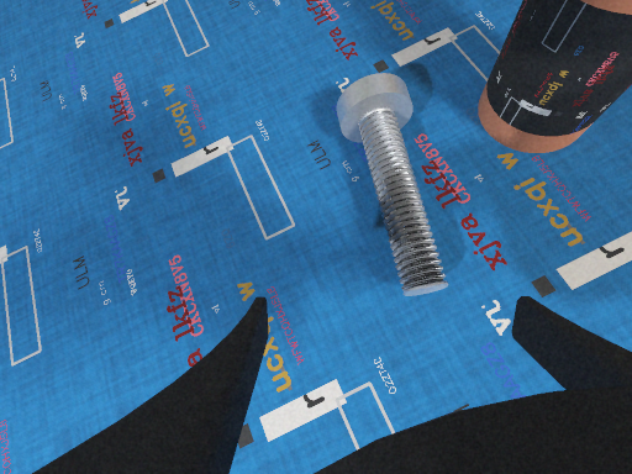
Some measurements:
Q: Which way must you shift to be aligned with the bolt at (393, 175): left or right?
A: right
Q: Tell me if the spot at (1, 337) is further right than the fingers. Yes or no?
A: No.
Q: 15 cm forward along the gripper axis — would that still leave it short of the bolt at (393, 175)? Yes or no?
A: No.
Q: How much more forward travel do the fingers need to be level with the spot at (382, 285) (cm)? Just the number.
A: 6.2
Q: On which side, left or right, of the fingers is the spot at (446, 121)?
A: right
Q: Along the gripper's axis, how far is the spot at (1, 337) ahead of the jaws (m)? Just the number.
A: 0.073
